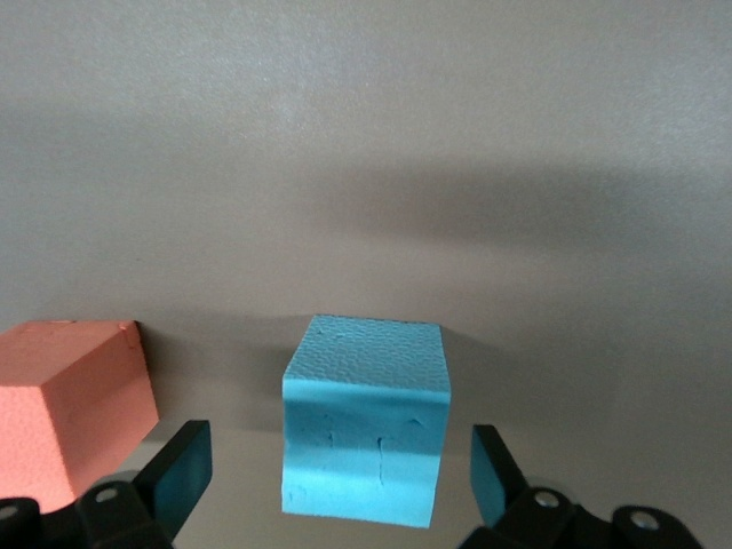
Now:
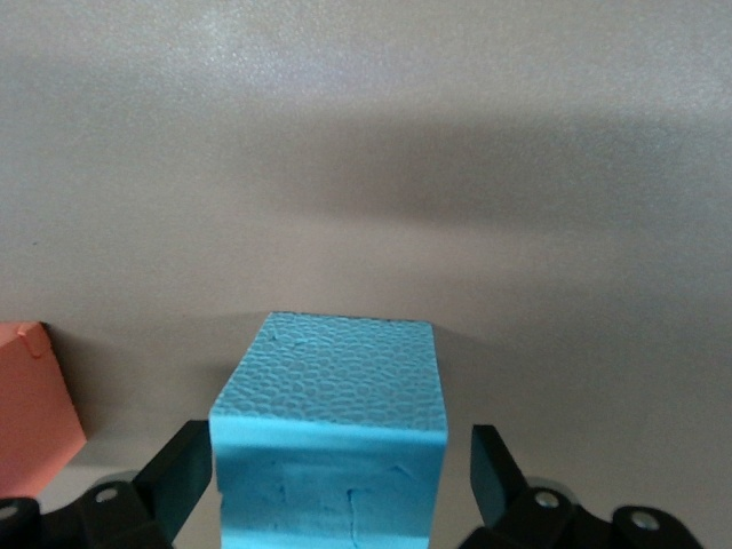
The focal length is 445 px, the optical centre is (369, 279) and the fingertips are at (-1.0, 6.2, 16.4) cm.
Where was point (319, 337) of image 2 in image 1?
[354, 333]
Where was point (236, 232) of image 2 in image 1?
[291, 253]
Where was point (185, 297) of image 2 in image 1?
[249, 302]
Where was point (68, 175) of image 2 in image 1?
[168, 208]
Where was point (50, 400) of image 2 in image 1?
[136, 384]
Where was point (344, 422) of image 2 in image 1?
[378, 385]
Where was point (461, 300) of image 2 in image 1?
[462, 307]
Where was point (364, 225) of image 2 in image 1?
[388, 249]
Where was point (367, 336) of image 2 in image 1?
[390, 333]
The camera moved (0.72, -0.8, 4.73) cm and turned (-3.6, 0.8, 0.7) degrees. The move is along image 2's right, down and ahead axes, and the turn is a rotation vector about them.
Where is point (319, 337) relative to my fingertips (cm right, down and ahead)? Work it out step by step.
Same point in image 1: (354, 333)
Lens distortion: small
Without the rotation = (354, 333) rotated by (3.6, -0.8, -0.7) degrees = (348, 305)
Parallax in y = 305 - 337 = -32 px
Pixels from centre = 305 - 279 = 26 px
Depth = (focal length * move down - pixels from centre * move ahead) / parallax = (445 * (-0.8) - 26 * 4.73) / (-32) = (-356 - 122.98) / (-32) = -478.98 / (-32) = 15.0 cm
Right of the camera = (x - centre x) * depth / focal length = (319 - 369) * 15.0 / 445 = -1.7 cm
Down from the camera = (y - centre y) * depth / focal length = (337 - 279) * 15.0 / 445 = 2.0 cm
From the fingertips = (right, down, depth) - fingertips = (-1.7, 2.0, 15.0) - (-1.0, 6.2, 16.4) = (-0.7, -4.2, -1.4) cm
If I closed now, would that point be between the fingertips? no
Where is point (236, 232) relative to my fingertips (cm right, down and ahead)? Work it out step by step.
Same point in image 1: (291, 253)
Lens distortion: small
Without the rotation = (291, 253) rotated by (3.6, -0.8, -0.7) degrees = (284, 226)
Parallax in x = 284 - 236 = 48 px
Pixels from centre = 284 - 369 = -85 px
Depth = (focal length * move right - pixels from centre * move ahead) / parallax = (445 * 0.72 - (-85) * 4.73) / 48 = (320.4 - (-402.05)) / 48 = 722.45 / 48 = 15.1 cm
Right of the camera = (x - centre x) * depth / focal length = (236 - 369) * 15.1 / 445 = -4.5 cm
Down from the camera = (y - centre y) * depth / focal length = (232 - 279) * 15.1 / 445 = -1.6 cm
From the fingertips = (right, down, depth) - fingertips = (-4.5, -1.6, 15.1) - (-1.0, 6.2, 16.4) = (-3.5, -7.8, -1.3) cm
If I closed now, would that point be between the fingertips? no
